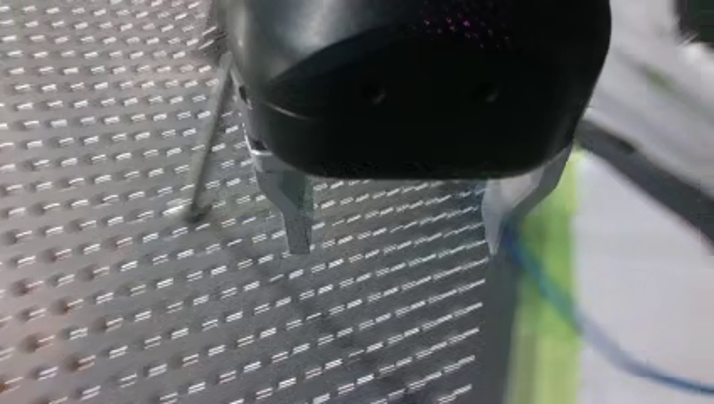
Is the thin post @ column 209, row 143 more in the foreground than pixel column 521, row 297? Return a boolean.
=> true
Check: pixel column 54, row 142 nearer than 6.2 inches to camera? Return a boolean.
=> false
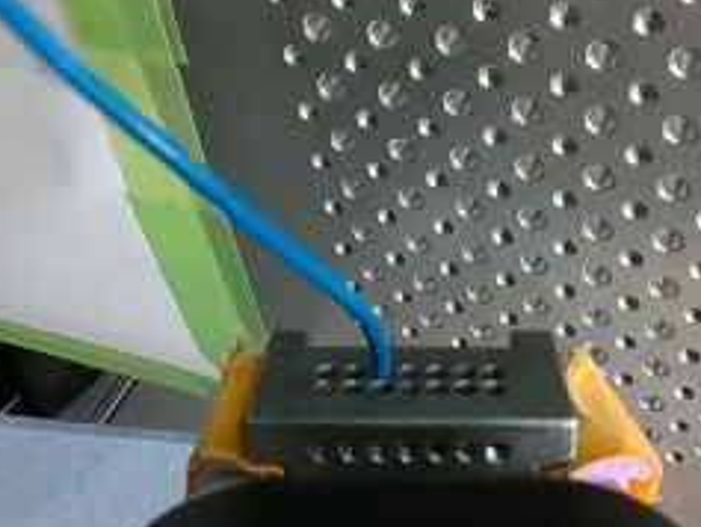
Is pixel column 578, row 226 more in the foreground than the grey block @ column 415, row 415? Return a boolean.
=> false
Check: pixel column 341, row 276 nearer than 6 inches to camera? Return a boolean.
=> false
